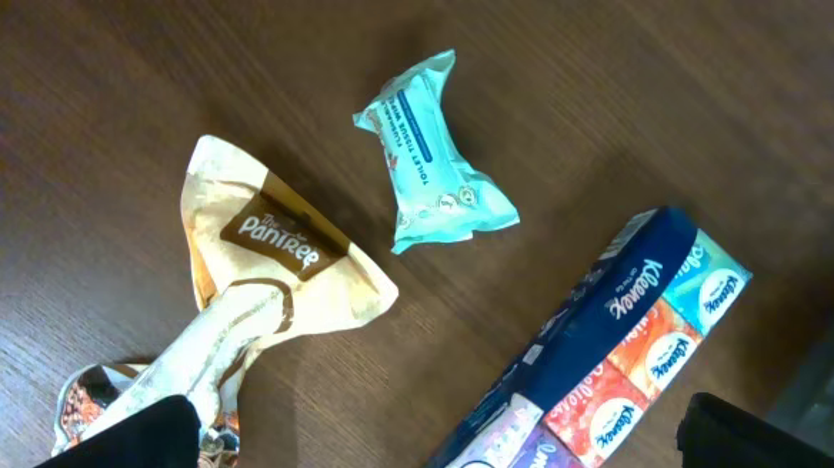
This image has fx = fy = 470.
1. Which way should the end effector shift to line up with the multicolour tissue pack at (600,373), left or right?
Right
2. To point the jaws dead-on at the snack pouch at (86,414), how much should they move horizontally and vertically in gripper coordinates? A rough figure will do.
22 cm left, then 13 cm down
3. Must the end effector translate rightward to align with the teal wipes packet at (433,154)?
No
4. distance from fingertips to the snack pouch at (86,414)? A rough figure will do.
Approx. 29 cm
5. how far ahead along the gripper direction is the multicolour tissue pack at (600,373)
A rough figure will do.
Approx. 15 cm
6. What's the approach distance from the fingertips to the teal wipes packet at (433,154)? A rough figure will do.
Approx. 21 cm
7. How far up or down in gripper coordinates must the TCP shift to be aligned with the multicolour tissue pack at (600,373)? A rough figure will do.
11 cm down
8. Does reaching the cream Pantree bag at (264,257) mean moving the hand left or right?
Left
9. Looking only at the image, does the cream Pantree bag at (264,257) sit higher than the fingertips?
Yes
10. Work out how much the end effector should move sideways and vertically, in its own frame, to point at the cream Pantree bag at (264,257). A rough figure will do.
11 cm left, then 5 cm down
